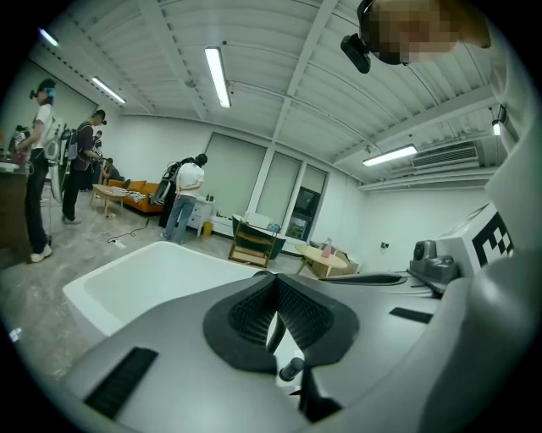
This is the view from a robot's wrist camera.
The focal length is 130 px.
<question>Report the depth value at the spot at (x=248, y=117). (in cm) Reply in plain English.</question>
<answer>Its depth is about 240 cm.</answer>
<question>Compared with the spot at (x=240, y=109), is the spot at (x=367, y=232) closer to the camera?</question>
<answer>No</answer>
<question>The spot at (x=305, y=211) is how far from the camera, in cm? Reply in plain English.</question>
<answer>Close to 342 cm.</answer>
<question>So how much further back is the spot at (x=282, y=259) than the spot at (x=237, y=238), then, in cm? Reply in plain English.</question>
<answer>Around 52 cm, I think.</answer>
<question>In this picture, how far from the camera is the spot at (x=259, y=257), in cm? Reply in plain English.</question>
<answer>Somewhere near 207 cm.</answer>
